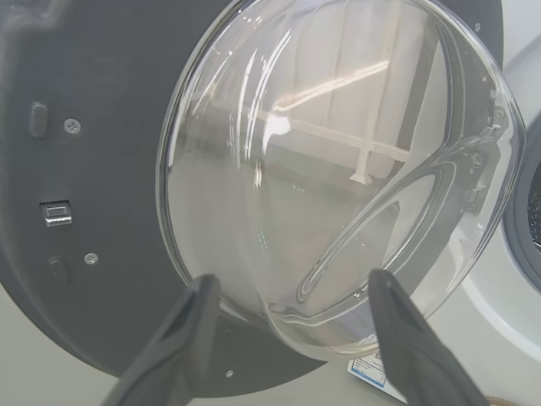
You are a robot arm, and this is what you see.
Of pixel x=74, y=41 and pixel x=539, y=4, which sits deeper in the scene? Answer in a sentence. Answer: Comparing how far pixel x=74, y=41 and pixel x=539, y=4 are from the camera, the farther is pixel x=539, y=4.
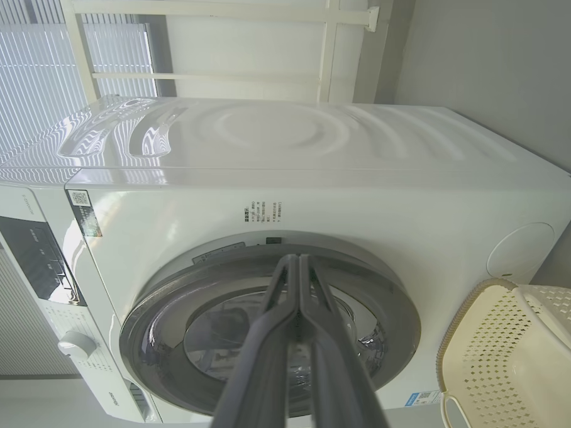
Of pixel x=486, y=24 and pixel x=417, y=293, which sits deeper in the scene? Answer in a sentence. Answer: Comparing how far pixel x=486, y=24 and pixel x=417, y=293 are from the camera, the farther is pixel x=486, y=24.
